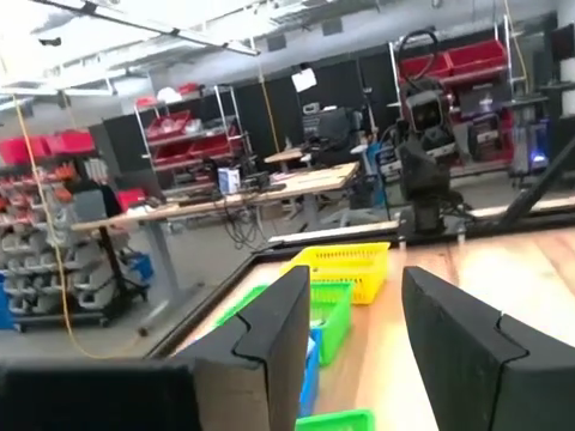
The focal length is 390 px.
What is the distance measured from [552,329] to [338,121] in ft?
9.579

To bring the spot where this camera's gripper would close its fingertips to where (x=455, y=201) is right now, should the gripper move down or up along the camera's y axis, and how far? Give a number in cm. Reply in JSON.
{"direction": "up", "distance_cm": 4.8}

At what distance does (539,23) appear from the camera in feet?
11.879

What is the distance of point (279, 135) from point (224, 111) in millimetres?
746

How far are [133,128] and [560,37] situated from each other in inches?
186.44

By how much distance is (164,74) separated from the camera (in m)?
4.974

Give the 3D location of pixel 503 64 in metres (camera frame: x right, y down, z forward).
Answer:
(2.145, -1.506, 3.658)

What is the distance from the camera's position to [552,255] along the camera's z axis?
547 mm

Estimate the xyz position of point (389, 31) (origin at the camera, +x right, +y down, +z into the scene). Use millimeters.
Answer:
(1207, -2163, 4471)

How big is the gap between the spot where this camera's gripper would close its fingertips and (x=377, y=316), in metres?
0.430

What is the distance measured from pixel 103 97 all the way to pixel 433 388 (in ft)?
18.388

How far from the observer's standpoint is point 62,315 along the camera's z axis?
2.993 metres

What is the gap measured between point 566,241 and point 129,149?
16.935ft

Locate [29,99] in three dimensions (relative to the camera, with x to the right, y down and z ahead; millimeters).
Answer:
(-2920, -1314, 4674)

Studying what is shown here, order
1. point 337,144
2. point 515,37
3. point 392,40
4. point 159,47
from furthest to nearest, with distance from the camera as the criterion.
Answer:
point 159,47 > point 392,40 > point 515,37 > point 337,144

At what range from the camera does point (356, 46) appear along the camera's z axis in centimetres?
458.5

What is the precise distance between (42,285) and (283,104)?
10.250 ft

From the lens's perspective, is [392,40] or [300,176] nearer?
[300,176]

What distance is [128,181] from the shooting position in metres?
2.840

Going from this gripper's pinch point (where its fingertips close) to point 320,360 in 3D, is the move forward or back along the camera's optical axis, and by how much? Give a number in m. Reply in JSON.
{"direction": "forward", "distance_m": 0.321}

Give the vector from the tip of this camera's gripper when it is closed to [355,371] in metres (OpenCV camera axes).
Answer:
(0.053, 0.149, 0.303)

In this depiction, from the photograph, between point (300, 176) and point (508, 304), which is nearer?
point (508, 304)

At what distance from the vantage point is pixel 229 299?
681 millimetres

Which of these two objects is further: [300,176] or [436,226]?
[300,176]

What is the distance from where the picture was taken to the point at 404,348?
426 mm

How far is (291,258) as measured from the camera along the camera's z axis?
0.804 metres

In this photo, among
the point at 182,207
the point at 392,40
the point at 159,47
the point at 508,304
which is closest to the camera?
the point at 508,304
